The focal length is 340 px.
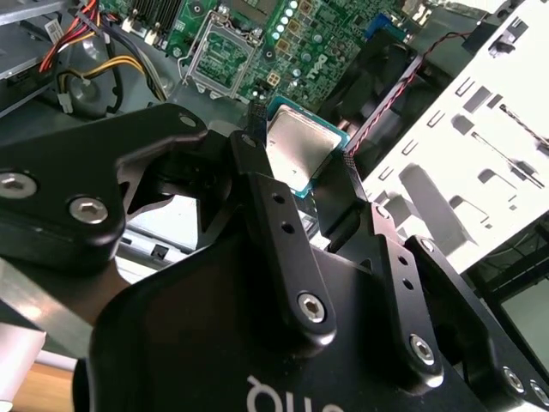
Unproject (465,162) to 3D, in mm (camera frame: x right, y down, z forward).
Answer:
(235, -51, 412)

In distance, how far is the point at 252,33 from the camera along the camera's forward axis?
0.31 metres

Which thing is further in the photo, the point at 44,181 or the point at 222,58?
the point at 222,58

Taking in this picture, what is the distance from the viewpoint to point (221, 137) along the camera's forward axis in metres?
0.12

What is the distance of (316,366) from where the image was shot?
66 millimetres

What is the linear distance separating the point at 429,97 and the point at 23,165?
0.680 feet

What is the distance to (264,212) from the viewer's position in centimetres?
8.4

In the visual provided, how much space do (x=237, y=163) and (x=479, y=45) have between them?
6.47 inches

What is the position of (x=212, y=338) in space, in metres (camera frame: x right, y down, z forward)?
(-0.011, 0.024, 0.061)

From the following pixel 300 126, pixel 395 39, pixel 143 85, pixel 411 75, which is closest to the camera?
pixel 300 126

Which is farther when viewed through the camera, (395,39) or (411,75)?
(395,39)

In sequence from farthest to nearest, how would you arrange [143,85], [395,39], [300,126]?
[143,85]
[395,39]
[300,126]

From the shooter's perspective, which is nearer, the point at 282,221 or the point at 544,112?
the point at 282,221

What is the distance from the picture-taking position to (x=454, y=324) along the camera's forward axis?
105 millimetres

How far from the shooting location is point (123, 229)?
0.223 feet

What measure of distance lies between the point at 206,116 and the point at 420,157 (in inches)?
10.33

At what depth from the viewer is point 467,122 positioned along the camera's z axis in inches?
14.53

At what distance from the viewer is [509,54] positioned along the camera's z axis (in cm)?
18.0

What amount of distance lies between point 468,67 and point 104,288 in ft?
0.67

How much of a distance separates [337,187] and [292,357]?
0.297 ft

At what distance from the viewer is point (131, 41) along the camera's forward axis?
0.31 meters

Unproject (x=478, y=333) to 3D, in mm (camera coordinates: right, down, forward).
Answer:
(60, 37, 97)

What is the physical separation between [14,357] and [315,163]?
45.7 cm
